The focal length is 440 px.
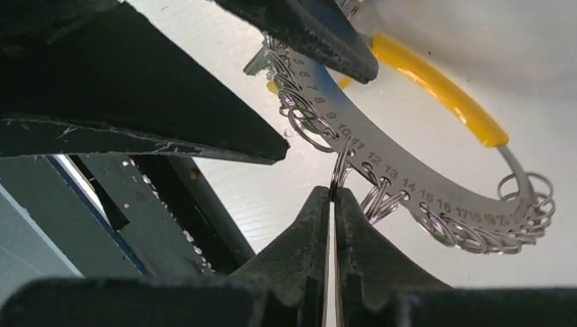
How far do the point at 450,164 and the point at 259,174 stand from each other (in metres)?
0.118

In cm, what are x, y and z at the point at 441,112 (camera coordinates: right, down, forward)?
(8.2, -2.7, 22.7)

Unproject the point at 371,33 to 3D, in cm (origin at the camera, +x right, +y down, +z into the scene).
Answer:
(4.2, -6.6, 21.5)

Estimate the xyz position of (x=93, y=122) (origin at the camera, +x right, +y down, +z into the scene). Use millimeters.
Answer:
(-42, -9, 101)

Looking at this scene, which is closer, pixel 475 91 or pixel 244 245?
pixel 475 91

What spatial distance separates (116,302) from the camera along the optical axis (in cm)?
3.5

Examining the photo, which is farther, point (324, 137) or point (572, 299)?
point (324, 137)

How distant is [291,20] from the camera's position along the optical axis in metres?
0.098

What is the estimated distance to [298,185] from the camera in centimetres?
28.1

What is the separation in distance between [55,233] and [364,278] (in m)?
0.358

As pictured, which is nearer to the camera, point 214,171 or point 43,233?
point 214,171

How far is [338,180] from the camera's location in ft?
0.479

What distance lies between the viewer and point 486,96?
21.5 cm

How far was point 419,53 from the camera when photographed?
8.41 inches

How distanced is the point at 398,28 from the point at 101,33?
14.1 cm

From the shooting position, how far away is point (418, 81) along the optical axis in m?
0.200

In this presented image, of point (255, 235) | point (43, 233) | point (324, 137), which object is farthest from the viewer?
point (43, 233)

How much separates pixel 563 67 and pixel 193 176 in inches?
9.46

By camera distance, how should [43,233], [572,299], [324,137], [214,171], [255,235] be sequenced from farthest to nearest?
[43,233]
[255,235]
[214,171]
[324,137]
[572,299]

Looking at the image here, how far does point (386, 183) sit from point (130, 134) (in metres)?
0.081

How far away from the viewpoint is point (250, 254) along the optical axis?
0.348m

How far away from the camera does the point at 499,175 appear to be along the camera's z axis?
237 millimetres

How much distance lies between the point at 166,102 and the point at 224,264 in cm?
24.9
